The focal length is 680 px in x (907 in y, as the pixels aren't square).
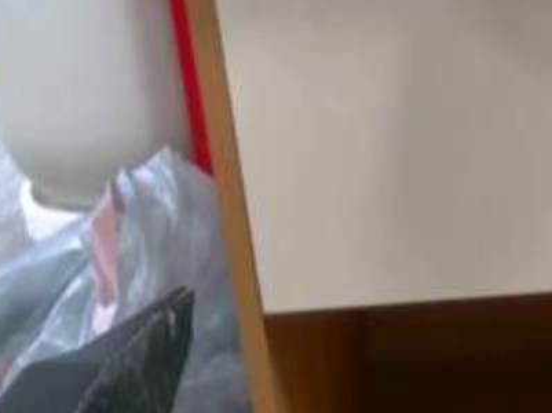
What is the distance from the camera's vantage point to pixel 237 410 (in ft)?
1.498

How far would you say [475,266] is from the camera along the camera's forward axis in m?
0.307

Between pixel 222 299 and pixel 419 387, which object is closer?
pixel 222 299

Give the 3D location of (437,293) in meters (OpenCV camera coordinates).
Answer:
(0.077, 0.031, 0.316)

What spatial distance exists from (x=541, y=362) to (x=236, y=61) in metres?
0.421

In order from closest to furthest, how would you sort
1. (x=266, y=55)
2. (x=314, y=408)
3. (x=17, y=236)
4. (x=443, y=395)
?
(x=266, y=55)
(x=314, y=408)
(x=443, y=395)
(x=17, y=236)

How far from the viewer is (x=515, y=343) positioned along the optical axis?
2.018 feet

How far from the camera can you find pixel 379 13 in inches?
11.16

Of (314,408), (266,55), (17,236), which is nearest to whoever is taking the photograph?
(266,55)

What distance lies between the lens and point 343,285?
1.075 ft

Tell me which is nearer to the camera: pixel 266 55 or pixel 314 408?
pixel 266 55

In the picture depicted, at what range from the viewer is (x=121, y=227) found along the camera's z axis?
432 millimetres

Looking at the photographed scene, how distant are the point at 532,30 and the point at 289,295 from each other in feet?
0.484

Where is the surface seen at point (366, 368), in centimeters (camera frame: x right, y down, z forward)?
(8.7, 11.7, 63.7)

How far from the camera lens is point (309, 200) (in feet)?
1.041

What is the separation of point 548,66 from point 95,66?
743 mm

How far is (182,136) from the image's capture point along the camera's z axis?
0.979 meters

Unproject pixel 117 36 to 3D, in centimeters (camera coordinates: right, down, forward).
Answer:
(-19.3, -15.8, 92.2)

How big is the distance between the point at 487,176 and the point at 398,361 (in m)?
0.372

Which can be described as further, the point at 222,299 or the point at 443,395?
the point at 443,395

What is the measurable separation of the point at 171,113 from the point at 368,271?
677 mm

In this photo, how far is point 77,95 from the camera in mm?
943

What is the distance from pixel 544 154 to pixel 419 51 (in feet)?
0.211
